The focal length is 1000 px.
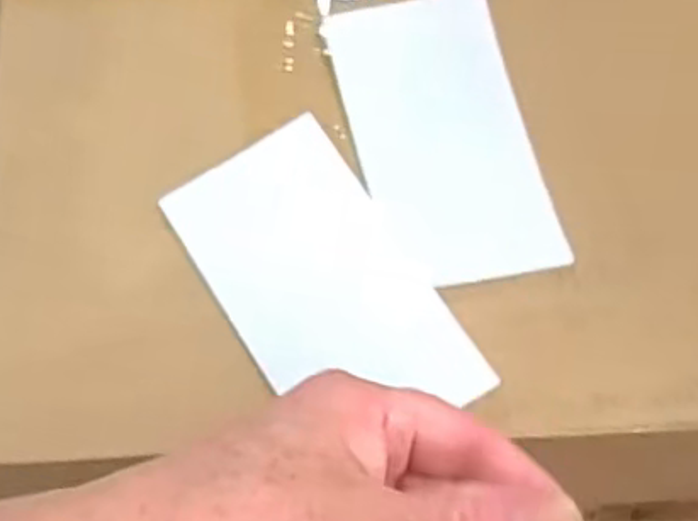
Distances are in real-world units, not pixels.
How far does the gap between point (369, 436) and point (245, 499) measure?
39 millimetres

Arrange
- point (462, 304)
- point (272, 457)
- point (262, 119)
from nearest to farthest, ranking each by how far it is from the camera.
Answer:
point (272, 457), point (462, 304), point (262, 119)

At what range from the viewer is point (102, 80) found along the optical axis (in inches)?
18.15

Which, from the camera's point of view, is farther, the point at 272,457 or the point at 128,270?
the point at 128,270

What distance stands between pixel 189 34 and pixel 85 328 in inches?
6.25

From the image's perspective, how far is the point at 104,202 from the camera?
432 millimetres

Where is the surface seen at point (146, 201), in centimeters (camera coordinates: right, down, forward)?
(-8.9, -2.6, 43.4)

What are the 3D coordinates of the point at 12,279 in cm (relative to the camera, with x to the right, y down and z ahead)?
(-14.1, 0.8, 40.9)

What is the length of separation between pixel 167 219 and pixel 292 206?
0.179 ft

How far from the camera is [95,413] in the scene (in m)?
0.386

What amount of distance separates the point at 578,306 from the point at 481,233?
0.050 metres

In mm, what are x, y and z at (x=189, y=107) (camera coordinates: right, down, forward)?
(-73, -70, 457)

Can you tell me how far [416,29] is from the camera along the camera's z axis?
1.557 feet

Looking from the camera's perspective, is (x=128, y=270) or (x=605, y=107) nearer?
(x=128, y=270)

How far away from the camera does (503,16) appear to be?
1.579ft

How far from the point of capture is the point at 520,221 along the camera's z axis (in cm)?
43.5

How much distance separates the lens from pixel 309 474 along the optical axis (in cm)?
24.1

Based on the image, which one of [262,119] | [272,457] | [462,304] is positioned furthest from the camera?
[262,119]

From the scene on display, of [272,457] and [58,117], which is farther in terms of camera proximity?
[58,117]

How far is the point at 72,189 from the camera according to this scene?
43.4 centimetres

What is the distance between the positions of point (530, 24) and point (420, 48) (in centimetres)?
5.4

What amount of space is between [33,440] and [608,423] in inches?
9.06

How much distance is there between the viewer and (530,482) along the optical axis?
273 millimetres
